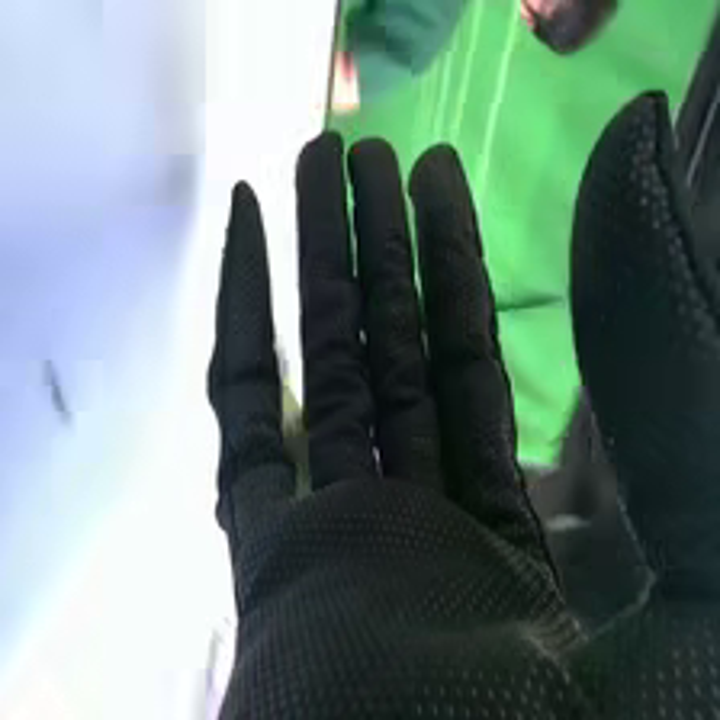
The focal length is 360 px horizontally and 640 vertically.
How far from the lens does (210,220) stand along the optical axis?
0.504ft

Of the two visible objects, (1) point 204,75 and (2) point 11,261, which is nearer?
(2) point 11,261

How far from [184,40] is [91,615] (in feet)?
0.347

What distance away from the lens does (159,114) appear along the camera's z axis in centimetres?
11.0

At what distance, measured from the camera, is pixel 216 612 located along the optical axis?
244 mm

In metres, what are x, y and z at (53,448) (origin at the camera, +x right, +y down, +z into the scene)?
(-0.075, 0.012, 0.087)

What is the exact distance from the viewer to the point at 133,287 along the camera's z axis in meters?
0.109

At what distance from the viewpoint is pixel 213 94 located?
0.465ft

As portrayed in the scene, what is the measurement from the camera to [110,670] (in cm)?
12.5

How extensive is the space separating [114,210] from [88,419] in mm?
33

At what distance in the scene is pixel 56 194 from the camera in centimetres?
7.9

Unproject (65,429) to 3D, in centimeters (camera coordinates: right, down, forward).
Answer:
(-7.5, 1.0, 9.0)

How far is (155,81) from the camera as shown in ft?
0.347

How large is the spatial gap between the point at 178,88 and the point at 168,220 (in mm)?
24

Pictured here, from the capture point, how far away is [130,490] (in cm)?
12.2

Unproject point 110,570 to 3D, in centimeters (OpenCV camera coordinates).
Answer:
(-8.2, 3.9, 11.7)

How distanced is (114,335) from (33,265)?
0.028 m

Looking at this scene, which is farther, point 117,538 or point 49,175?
point 117,538

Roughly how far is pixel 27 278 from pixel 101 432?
1.41 inches
